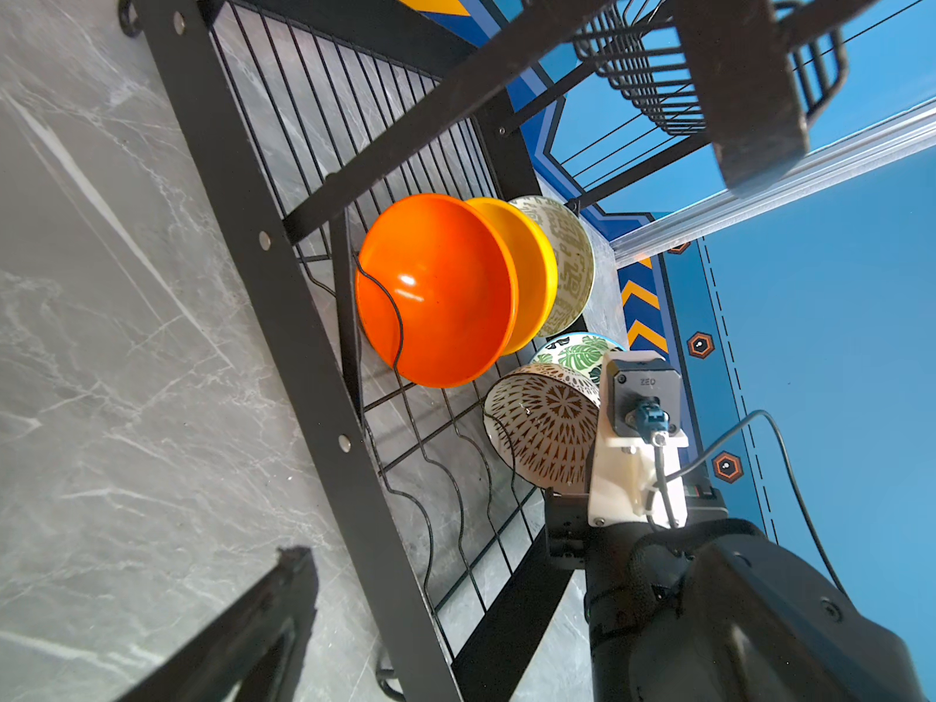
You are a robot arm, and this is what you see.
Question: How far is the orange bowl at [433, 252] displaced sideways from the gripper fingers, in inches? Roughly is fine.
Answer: left: 2

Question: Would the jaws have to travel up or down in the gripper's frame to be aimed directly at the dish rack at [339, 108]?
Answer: up

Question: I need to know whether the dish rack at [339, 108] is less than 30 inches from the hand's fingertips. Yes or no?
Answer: yes

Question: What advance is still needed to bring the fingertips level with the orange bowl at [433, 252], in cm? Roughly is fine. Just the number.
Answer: 20

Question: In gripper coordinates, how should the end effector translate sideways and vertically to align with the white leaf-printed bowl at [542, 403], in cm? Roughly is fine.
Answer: right: 3, then down: 11

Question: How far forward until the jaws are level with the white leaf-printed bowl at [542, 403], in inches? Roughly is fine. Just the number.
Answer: 9

